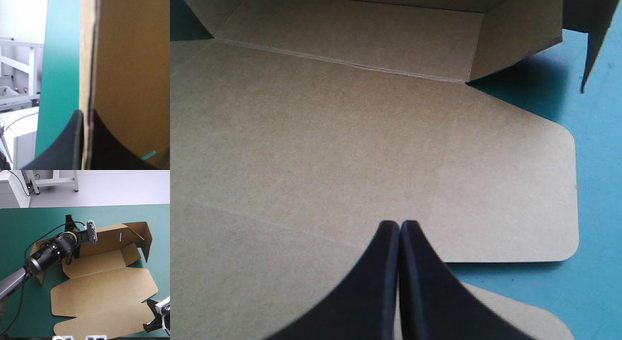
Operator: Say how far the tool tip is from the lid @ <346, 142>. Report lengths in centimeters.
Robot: About 17.9 centimeters.
